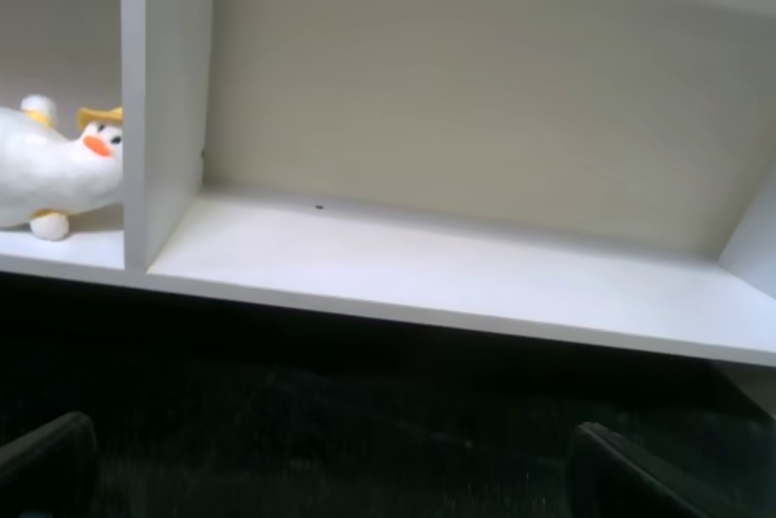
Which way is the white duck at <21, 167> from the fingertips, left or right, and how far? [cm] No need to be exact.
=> Should be 19 cm left.
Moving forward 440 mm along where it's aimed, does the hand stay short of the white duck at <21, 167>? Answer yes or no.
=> No
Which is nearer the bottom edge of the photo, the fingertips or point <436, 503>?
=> Point <436, 503> is nearer the bottom of the photo than the fingertips.
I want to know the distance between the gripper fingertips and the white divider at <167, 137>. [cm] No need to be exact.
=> Roughly 26 cm.
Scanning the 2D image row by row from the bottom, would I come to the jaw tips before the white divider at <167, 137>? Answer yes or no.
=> Yes.
